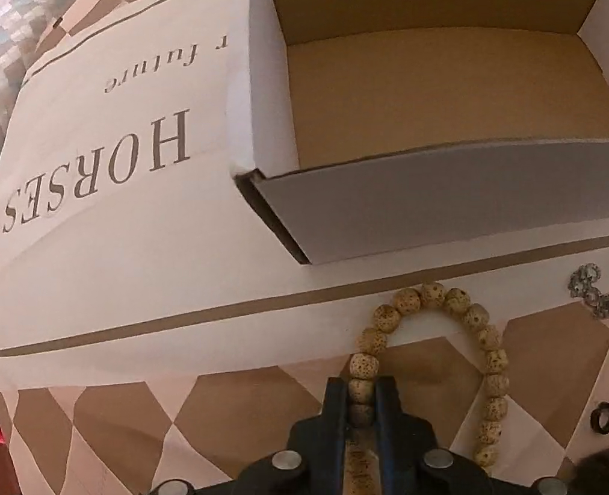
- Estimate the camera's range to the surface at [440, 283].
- 5 inches
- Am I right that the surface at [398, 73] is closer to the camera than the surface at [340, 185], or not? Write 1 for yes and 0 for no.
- 0
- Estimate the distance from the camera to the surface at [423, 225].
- 4 inches
